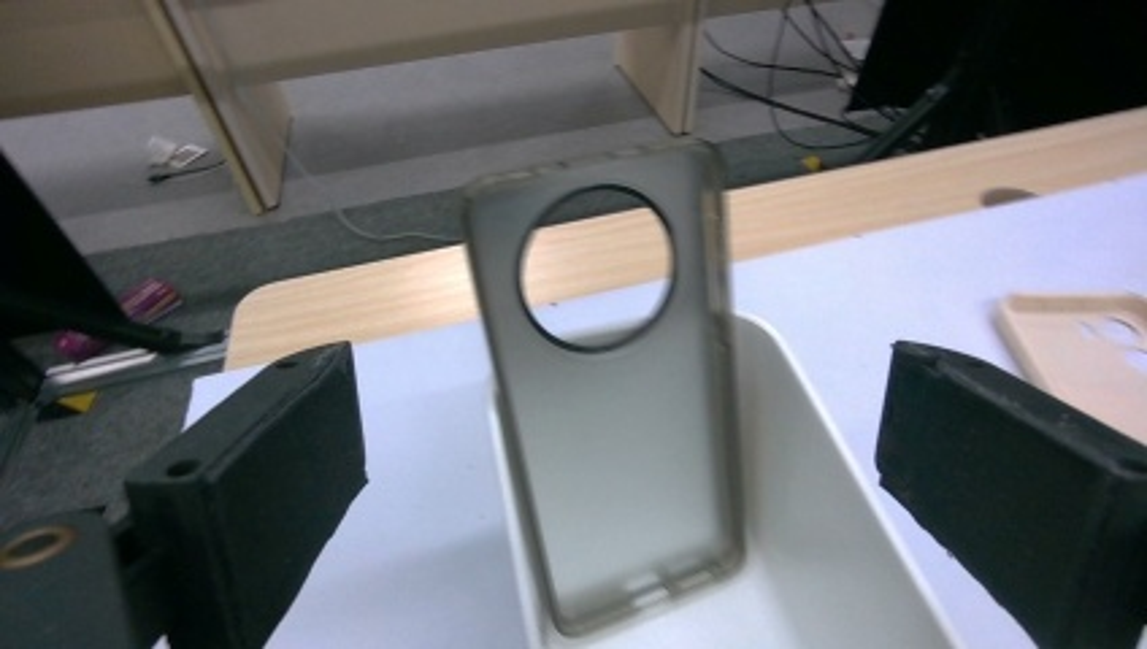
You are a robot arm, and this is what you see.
need width of the grey phone case
I need it in metres. A rough figure will do. Tell me briefly. Answer: About 0.08 m, judging by the image.
How far is the grey phone case from me, looking through this camera? I need it in metres. A rough figure will do. Tell me briefly. Answer: Around 0.20 m.
